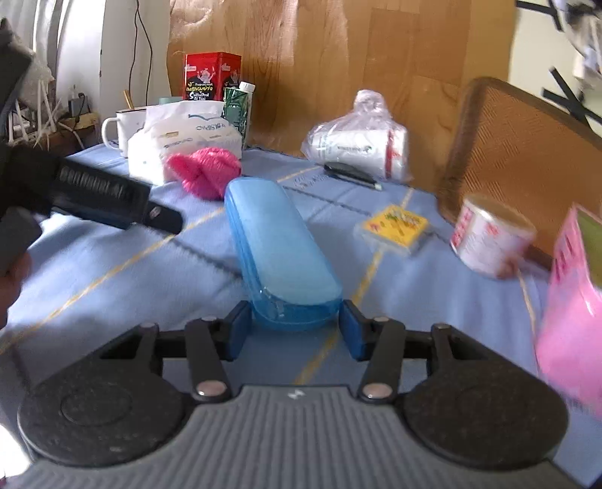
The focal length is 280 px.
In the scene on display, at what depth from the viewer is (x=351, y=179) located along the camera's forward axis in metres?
0.382

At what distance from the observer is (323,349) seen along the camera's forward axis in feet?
0.481

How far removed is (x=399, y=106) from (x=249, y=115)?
0.275m

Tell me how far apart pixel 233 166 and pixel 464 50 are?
43.1 cm

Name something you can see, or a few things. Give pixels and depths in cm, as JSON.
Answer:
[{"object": "blue case", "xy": [278, 245], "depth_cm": 15.2}, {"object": "pink yarn ball", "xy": [205, 171], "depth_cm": 25.6}, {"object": "white tissue pack", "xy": [181, 141], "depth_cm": 30.9}, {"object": "blue-clothed tabletop", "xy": [113, 271], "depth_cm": 17.6}]

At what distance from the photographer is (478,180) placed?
38.1 cm

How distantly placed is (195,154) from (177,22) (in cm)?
53.7

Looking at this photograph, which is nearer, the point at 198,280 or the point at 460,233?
the point at 198,280

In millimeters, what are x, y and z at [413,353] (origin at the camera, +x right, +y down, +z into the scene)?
(40, 39, 84)

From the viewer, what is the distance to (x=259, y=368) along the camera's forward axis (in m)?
0.133

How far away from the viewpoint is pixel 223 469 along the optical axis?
0.110 feet

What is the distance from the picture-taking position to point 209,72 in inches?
16.25

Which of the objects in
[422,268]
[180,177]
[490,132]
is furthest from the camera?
[490,132]

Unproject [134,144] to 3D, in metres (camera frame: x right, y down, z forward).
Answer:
(-0.206, -0.122, 0.294)

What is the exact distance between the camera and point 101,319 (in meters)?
0.139

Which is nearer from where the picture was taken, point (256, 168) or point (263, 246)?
point (263, 246)

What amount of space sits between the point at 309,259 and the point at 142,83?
798mm

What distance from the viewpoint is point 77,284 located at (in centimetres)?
15.8
